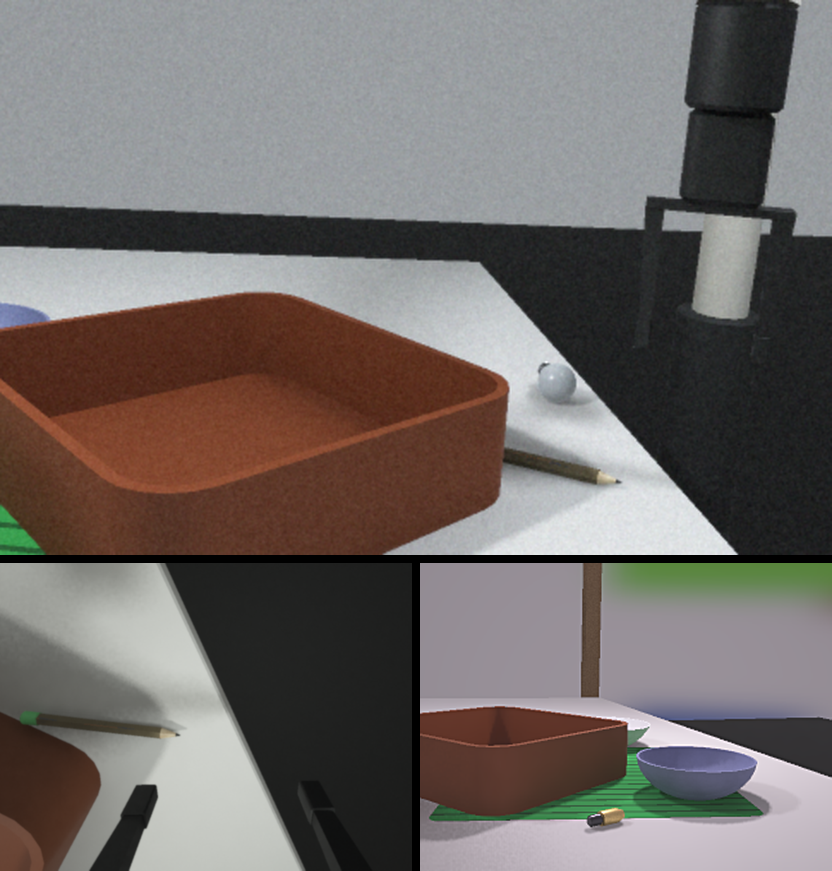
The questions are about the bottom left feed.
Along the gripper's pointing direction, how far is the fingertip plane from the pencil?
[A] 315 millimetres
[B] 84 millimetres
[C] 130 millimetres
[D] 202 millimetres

B

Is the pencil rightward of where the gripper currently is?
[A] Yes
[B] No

B

